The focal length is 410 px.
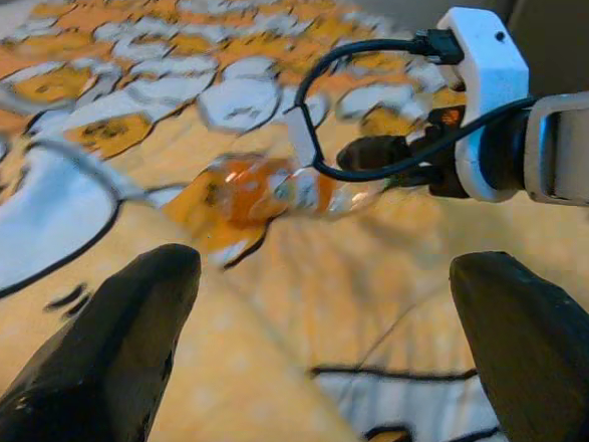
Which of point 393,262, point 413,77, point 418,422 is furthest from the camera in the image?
point 413,77

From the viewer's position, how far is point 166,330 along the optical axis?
82 mm

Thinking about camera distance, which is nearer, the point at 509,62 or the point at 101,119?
the point at 509,62

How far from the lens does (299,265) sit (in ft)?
1.082

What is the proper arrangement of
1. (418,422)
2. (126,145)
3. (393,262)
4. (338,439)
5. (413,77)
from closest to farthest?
(338,439), (418,422), (393,262), (126,145), (413,77)

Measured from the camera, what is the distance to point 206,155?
1.450 feet

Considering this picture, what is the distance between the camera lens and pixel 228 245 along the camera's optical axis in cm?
33.6

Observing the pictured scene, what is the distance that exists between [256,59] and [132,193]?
1.585 feet

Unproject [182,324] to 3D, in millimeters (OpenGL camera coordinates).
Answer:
(-27, -25, -97)

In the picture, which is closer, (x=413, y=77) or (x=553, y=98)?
(x=553, y=98)

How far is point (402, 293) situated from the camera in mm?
318

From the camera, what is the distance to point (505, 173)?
0.248m

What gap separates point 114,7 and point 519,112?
102.7 centimetres

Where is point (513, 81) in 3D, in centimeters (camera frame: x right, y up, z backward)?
(13.6, 8.6, -25.2)

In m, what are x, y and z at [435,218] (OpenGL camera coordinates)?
(0.133, 0.002, -0.384)

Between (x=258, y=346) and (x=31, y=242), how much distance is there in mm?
159

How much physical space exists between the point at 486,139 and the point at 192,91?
1.482ft

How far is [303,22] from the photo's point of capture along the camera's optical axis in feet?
3.086

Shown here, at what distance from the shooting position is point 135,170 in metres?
0.416

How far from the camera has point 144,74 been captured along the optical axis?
2.110 ft

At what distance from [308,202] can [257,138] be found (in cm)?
14.0

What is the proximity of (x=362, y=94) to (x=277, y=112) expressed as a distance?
0.464 feet

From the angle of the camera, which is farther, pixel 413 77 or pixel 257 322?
pixel 413 77
